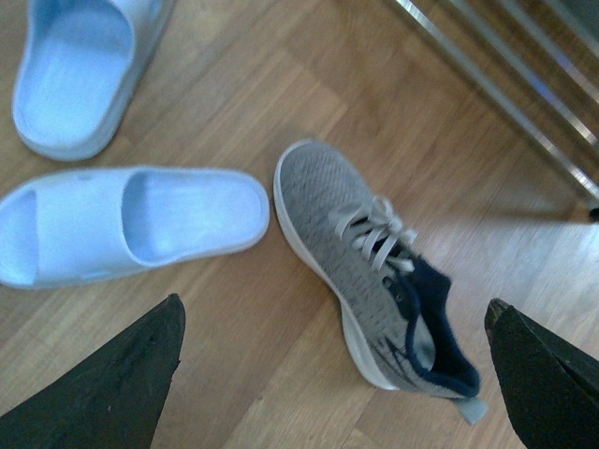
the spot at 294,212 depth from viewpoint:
34.2 centimeters
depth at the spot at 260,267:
36.8 centimeters
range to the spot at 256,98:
39.8 centimeters
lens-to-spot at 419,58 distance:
45.7 centimeters
